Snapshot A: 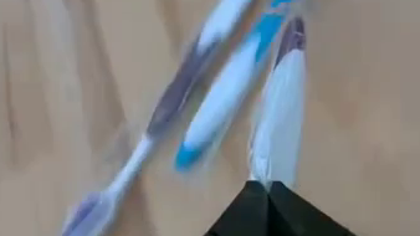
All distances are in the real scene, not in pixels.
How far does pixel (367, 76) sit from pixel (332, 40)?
2.5 centimeters
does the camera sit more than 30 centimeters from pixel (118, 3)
no
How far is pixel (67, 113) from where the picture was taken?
22.9 centimeters
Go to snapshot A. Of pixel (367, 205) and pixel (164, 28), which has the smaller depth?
pixel (367, 205)
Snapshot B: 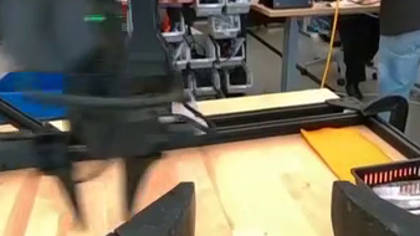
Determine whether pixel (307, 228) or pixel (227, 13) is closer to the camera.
pixel (307, 228)
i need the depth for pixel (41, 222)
48.9 centimeters
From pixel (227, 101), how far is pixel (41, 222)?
42.8 centimeters
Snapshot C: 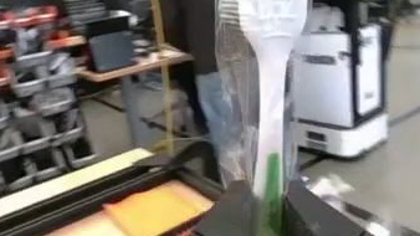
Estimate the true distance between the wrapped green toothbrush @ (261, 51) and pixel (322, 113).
251.9 centimeters
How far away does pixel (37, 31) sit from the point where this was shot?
201.8 centimeters
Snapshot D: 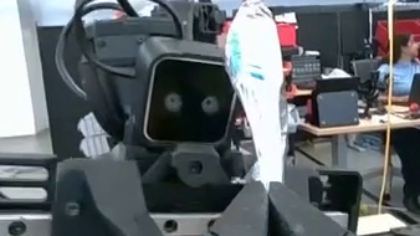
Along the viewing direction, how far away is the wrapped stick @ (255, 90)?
12.4 centimeters
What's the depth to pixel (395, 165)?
327.7 centimeters
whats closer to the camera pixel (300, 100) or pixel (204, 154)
pixel (204, 154)
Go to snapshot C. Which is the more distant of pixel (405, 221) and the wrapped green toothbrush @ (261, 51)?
pixel (405, 221)
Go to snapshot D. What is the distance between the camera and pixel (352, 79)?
218.1 centimeters
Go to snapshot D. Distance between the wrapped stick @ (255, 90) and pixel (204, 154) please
7.7 centimeters
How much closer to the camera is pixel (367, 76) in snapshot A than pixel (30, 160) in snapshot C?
192.1 centimeters
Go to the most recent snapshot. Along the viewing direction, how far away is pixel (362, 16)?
487.0 centimeters
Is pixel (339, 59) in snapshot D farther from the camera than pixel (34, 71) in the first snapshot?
yes
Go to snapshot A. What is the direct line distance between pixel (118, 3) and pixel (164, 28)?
4.2 centimeters
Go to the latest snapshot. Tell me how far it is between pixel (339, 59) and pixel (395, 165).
189.2 centimeters
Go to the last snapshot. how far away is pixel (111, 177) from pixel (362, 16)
524.1 centimeters
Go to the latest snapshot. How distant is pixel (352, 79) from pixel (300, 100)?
30.4 centimeters
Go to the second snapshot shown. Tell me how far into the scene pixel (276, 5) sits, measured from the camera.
215.1 centimeters
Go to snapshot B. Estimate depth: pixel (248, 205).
50.6 centimeters
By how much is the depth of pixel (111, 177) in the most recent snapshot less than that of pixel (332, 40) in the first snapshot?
3.4 centimeters
